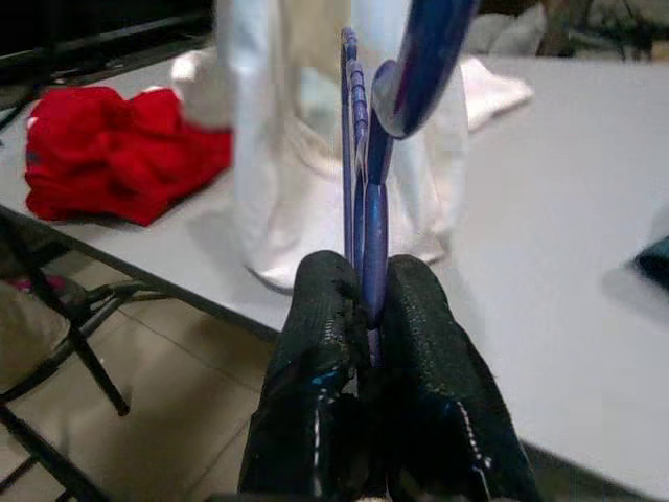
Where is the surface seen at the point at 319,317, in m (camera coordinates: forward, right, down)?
(0.067, -0.003, 0.012)

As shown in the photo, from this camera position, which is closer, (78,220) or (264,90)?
(264,90)

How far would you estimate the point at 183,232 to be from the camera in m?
0.35

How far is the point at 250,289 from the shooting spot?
0.29 metres

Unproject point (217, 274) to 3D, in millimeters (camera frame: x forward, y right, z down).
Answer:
(305, -85, 21)

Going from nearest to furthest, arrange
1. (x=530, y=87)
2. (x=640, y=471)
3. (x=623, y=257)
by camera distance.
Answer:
(x=640, y=471)
(x=623, y=257)
(x=530, y=87)

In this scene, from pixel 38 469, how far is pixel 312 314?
3.876ft

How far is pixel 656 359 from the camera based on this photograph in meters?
0.22

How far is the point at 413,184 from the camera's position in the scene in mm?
260

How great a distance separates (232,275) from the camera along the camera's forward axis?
0.991 feet

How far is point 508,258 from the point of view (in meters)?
0.29

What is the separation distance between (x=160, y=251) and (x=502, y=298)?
0.26m

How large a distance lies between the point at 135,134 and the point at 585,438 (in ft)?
1.47

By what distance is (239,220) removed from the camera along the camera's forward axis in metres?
0.27

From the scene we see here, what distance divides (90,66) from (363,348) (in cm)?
94.9

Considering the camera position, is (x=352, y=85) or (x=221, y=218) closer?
(x=352, y=85)

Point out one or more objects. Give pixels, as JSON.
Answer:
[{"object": "blue wire", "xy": [360, 210]}]

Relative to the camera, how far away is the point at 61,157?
1.240ft
